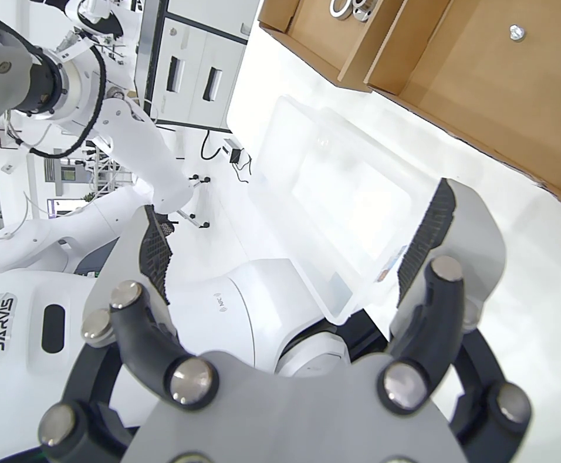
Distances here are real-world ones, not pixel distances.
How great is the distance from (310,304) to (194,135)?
10.706 feet

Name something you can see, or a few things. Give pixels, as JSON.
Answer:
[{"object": "toothed hub", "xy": [369, 1]}]

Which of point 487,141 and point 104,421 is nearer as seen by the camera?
point 104,421

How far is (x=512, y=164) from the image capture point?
0.234 m

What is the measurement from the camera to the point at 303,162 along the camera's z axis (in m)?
0.535

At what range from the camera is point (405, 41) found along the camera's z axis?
297 mm

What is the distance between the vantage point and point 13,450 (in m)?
0.295

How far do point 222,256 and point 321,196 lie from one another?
8.839 ft

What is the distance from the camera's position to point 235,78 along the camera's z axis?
96.7 centimetres

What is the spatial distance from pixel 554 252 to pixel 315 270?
0.899 feet

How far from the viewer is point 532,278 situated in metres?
0.258

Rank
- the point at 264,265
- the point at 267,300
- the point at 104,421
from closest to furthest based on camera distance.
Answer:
the point at 104,421
the point at 267,300
the point at 264,265

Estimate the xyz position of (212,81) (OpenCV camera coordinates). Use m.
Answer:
(-0.251, -0.516, 0.936)

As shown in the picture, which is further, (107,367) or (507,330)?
(507,330)

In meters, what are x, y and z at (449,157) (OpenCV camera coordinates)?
(0.199, -0.085, 0.311)

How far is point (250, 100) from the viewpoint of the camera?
70.4cm

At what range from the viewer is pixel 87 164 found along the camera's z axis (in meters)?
4.362
